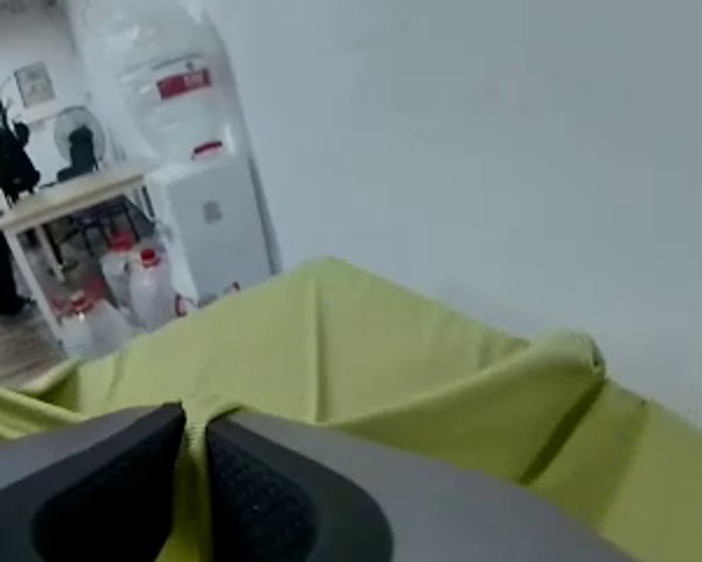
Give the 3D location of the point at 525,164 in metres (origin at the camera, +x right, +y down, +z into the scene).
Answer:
(0.239, -0.144, 0.474)

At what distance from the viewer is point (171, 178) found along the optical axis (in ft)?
2.846

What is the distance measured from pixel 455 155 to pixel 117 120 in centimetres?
324.9

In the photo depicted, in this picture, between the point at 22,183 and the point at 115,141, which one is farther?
the point at 115,141

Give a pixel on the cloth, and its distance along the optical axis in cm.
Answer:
(437, 353), 37.8 cm

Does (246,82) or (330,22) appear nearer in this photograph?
(330,22)

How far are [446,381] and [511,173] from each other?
12.05 inches

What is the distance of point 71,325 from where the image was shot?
949 millimetres

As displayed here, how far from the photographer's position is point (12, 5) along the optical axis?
6.794 feet

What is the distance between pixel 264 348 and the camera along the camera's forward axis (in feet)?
1.280

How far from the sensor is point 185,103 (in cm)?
83.2

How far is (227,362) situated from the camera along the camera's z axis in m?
0.370

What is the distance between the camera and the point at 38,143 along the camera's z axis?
2950mm

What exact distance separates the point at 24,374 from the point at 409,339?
1935 millimetres

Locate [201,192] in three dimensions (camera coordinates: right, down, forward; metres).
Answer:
(-0.410, -0.251, 0.916)

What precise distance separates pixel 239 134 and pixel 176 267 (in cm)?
50.1

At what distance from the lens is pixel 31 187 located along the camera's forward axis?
69.95 inches

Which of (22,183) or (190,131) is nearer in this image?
(190,131)
